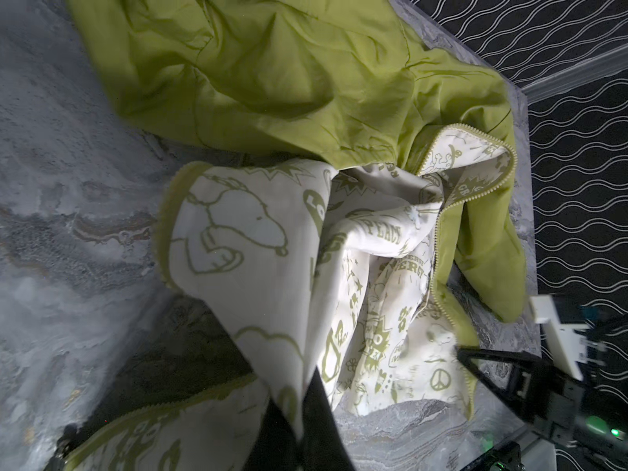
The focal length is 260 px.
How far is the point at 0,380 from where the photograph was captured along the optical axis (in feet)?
0.552

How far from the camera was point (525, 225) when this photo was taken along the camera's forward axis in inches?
25.17

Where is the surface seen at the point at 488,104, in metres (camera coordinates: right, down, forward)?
(0.239, -0.170, 0.365)

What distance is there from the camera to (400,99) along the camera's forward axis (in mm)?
305

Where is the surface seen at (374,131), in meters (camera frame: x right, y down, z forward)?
(0.062, -0.102, 0.273)

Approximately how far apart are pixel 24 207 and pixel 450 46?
0.655 m

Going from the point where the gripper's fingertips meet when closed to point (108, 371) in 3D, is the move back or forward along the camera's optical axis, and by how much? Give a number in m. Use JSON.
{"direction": "forward", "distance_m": 0.104}

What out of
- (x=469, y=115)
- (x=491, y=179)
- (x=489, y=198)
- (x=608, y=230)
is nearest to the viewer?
(x=491, y=179)

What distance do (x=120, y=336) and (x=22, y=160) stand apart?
13.8 centimetres

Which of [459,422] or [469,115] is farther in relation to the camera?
[459,422]

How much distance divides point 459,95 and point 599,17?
0.426 m

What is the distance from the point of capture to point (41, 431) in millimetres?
179

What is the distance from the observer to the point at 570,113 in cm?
66.4

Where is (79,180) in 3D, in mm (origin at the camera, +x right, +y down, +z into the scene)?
(-180, -40, 191)

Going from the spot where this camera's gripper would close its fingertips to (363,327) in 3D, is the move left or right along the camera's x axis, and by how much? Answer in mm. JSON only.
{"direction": "right", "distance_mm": 57}

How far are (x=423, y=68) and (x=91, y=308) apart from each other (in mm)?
427

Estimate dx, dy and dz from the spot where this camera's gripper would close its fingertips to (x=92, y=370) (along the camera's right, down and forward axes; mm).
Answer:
(-161, 48, 98)

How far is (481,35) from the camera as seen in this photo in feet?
1.766

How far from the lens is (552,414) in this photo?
0.296 m

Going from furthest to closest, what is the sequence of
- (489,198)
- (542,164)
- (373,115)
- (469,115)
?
(542,164) > (489,198) > (469,115) > (373,115)

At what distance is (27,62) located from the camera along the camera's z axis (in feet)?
0.575

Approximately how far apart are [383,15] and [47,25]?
310 mm

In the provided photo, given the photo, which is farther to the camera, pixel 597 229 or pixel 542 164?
pixel 542 164

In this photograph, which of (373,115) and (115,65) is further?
(373,115)

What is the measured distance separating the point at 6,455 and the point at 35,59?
0.838 feet

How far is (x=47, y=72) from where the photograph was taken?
0.181 meters

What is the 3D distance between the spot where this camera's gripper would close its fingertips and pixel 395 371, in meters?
0.286
